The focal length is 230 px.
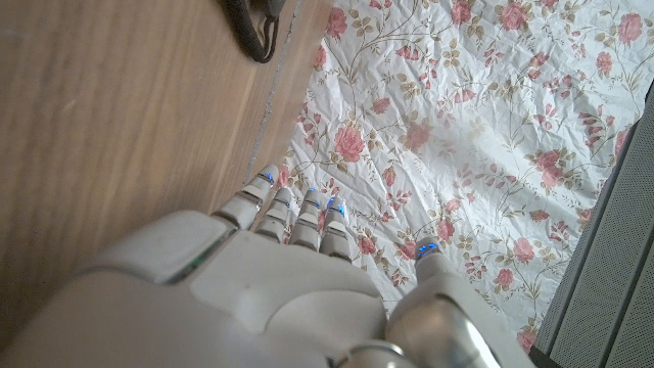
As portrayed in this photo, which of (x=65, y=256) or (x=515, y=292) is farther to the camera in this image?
(x=515, y=292)

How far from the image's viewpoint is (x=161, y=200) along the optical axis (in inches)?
5.96

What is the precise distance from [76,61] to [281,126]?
13.46 inches

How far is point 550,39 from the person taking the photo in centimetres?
54.1

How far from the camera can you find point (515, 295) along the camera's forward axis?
62.9 cm

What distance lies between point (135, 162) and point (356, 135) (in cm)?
49.6

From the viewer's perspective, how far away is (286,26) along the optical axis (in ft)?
0.903

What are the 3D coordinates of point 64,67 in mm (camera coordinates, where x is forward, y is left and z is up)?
(78, 91, 39)

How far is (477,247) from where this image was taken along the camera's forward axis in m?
0.605

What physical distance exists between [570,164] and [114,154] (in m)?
0.867

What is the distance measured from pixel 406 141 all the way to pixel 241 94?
45.8 cm

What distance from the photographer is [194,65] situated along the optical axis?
140 millimetres

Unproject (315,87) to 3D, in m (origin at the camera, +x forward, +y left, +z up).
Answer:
(0.553, 0.038, 0.234)

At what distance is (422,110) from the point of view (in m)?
0.564

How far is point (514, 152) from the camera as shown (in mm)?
588

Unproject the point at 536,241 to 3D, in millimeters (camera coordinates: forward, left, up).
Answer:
(619, -557, -124)

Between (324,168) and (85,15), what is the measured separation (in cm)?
49.9

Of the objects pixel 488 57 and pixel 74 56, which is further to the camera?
pixel 488 57

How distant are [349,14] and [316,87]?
17.3cm

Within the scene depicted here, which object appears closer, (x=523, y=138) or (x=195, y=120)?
(x=195, y=120)

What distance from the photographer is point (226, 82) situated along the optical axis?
182 millimetres

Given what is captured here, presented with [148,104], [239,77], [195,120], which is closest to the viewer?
[148,104]

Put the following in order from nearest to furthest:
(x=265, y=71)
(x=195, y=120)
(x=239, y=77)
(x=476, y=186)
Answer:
(x=195, y=120)
(x=239, y=77)
(x=265, y=71)
(x=476, y=186)
